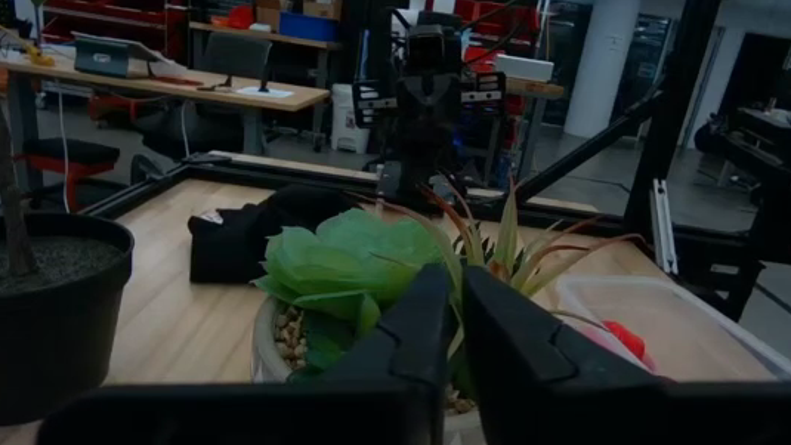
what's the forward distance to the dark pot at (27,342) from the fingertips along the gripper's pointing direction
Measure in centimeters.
Close to 12.4 centimeters.

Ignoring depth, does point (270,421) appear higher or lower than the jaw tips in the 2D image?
In the 2D image, point (270,421) appears lower than the jaw tips.

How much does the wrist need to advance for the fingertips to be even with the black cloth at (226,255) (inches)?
13.3 inches from the fingertips.

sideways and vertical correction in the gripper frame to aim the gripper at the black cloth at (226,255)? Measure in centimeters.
Move 19.8 centimeters to the left and 15.2 centimeters down.

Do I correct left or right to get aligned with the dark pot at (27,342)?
From what I can see, left.

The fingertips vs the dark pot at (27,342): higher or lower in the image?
The fingertips are higher in the image.

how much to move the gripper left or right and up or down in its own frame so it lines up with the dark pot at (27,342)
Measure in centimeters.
The in-plane displacement from the gripper axis to the dark pot at (27,342) amounts to 22.4 centimeters to the left and 10.3 centimeters down.

